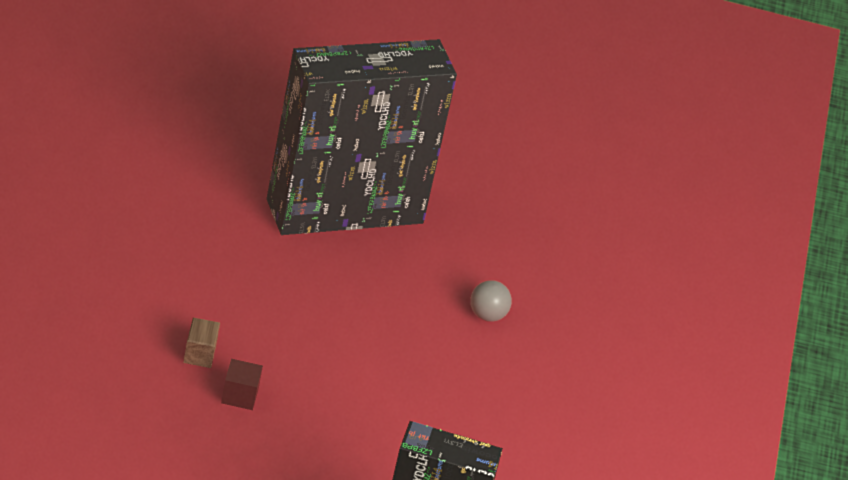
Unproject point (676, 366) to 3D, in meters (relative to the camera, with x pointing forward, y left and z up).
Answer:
(3.213, -0.262, -0.131)

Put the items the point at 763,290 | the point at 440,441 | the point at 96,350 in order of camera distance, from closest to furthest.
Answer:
the point at 440,441
the point at 96,350
the point at 763,290

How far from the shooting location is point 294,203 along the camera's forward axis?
323.5cm

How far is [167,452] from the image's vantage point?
9.831 ft

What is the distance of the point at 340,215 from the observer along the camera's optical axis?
3268 mm

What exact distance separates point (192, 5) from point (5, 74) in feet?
0.850

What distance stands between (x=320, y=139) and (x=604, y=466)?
44.8 cm

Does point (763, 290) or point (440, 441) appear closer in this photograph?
point (440, 441)

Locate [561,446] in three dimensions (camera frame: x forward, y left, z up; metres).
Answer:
(3.095, -0.137, -0.206)

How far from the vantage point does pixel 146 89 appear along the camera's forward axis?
3.406 metres

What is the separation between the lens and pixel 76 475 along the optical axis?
9.689ft

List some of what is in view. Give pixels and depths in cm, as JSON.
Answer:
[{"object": "box", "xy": [360, 135], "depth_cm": 319.8}, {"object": "ball", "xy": [490, 301], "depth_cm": 318.7}]

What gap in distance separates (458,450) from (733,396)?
1.603ft

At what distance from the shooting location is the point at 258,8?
355.0 cm

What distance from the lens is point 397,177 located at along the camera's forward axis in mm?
3255

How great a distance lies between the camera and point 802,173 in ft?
11.453

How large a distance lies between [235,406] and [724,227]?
641mm
